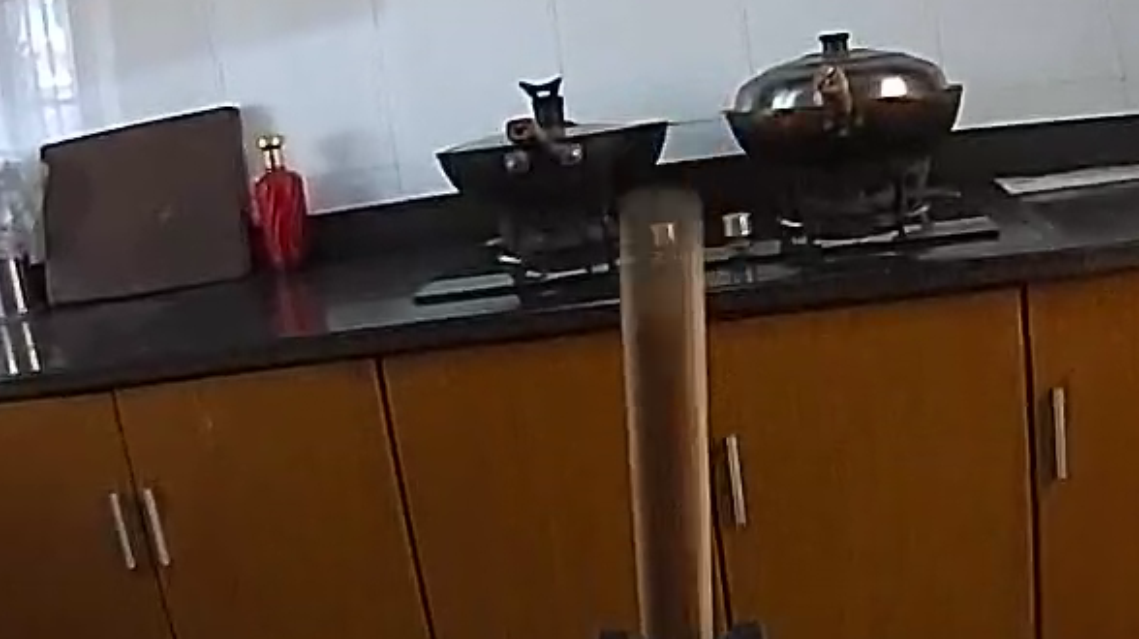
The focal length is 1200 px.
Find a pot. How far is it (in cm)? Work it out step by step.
Location: (837, 105)
Edges: (728, 106), (962, 89)
Size in pixels = sqrt((962 - 728)^2 + (106 - 89)^2) = 235 px
Actual size ≈ 30.9 cm
Depth = focal length * actual size / size in pixels = 1200 * 30.9 / 235 = 157.8 cm
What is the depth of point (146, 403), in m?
1.444
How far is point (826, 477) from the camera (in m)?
1.394
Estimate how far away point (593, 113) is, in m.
1.886
